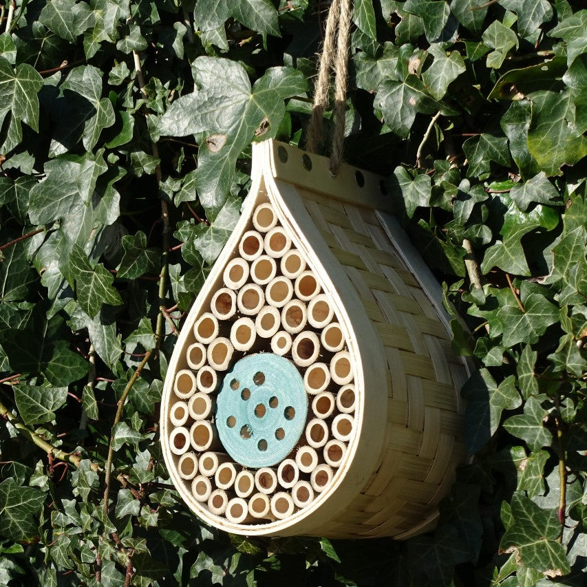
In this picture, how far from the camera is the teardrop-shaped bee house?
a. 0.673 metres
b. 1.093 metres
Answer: a. 0.673 metres
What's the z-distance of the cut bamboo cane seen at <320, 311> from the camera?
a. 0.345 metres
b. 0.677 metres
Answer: b. 0.677 metres
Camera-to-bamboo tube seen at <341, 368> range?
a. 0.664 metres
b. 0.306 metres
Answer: a. 0.664 metres
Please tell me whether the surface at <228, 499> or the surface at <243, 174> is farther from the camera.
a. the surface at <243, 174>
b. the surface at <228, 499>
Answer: a. the surface at <243, 174>
